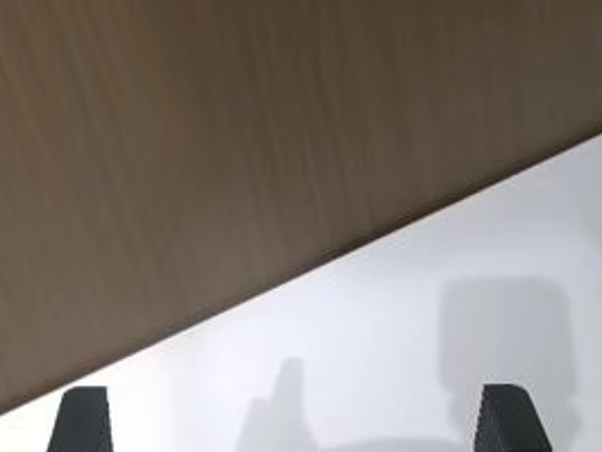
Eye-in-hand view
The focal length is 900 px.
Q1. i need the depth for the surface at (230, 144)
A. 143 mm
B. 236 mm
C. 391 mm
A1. C. 391 mm

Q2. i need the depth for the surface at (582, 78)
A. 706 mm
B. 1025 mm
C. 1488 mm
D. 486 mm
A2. D. 486 mm

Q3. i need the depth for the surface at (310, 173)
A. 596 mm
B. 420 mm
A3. B. 420 mm

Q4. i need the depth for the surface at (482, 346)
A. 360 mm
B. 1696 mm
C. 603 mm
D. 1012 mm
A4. A. 360 mm

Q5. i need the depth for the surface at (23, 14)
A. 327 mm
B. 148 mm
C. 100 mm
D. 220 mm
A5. A. 327 mm

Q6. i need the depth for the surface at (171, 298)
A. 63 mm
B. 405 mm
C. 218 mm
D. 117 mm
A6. B. 405 mm

